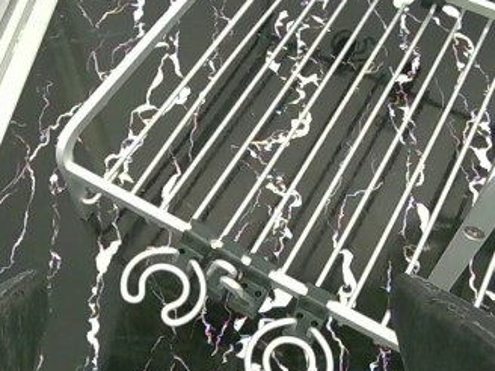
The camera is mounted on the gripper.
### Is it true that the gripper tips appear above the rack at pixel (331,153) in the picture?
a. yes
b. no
b. no

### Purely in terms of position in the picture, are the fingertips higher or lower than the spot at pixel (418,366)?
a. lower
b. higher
b. higher

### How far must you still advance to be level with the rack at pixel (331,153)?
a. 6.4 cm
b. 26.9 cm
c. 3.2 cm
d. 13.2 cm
b. 26.9 cm

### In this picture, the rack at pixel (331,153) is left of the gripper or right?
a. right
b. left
a. right

